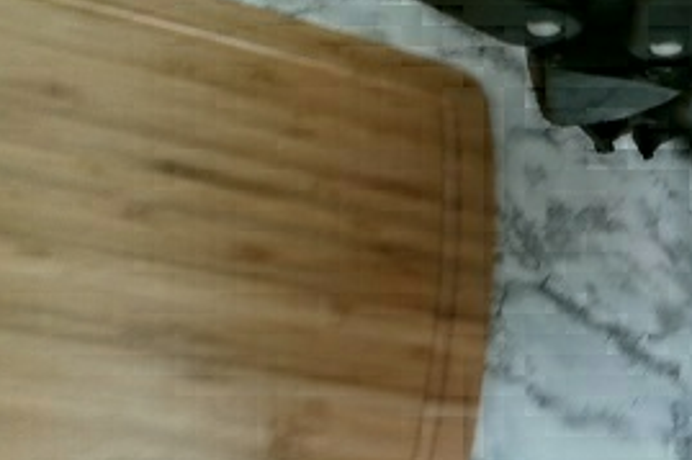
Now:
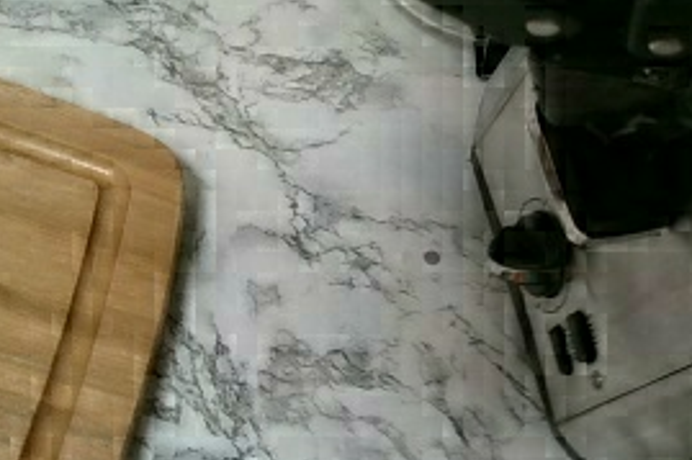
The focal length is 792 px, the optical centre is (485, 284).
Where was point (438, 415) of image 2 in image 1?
[657, 247]
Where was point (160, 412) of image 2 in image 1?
[493, 258]
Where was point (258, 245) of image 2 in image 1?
[525, 140]
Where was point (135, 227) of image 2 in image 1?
[463, 134]
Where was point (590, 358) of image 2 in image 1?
out of view
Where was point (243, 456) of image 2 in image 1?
[544, 281]
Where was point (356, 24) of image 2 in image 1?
out of view
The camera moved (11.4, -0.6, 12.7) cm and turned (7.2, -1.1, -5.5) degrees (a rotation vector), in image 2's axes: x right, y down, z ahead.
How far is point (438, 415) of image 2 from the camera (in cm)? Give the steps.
Same point in image 1: (657, 247)
Lens distortion: small
Without the rotation = (657, 247) rotated by (-7.2, 1.1, 5.5) degrees = (672, 364)
Parallax in x = 672 − 438 = 234 px
Pixels from centre = 672 − 485 = 187 px
Depth = (focal length × move right − pixels from centre × move ahead) / parallax = (792 × 11.4 − 187 × 12.7) / 234 = (9028.8 − 2374.9) / 234 = 6653.9 / 234 = 28.4 cm
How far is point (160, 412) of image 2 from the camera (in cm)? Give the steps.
Same point in image 1: (493, 258)
Lens distortion: small
Without the rotation = (493, 258) rotated by (-7.2, 1.1, 5.5) degrees = (506, 359)
Parallax in x = 506 − 160 = 346 px
Pixels from centre = 506 − 485 = 21 px
Depth = (focal length × move right − pixels from centre × move ahead) / parallax = (792 × 11.4 − 21 × 12.7) / 346 = (9028.8 − 266.7) / 346 = 8762.1 / 346 = 25.3 cm
